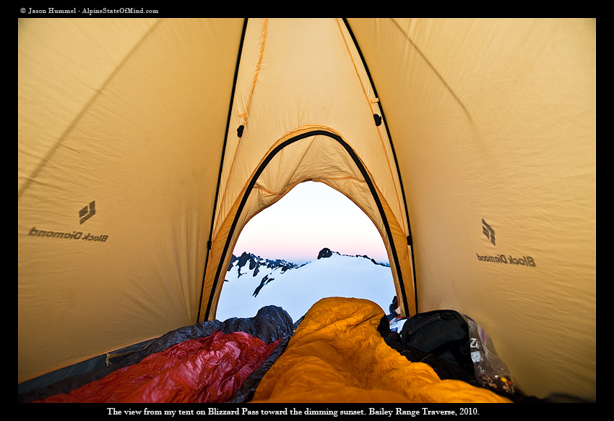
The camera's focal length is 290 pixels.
Which would the camera see as farther away: the red sleeping bag at (181, 372) or the stuff sack at (458, 346)? -> The stuff sack
